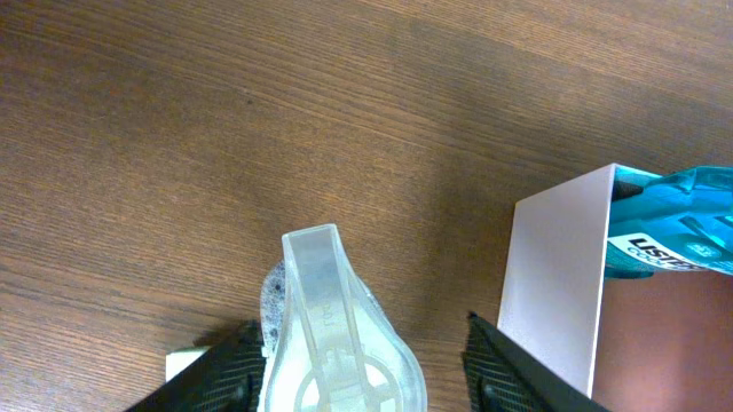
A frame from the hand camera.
Pixel (26, 298) or pixel (352, 380): which one is nearer the camera?
Pixel (352, 380).

How far away does pixel (556, 183) sit from the point where this was shot? [centimetres]
27.6 cm.

Where along the depth axis is pixel (42, 58), counting from the camera? [centimetres]
25.4 cm.

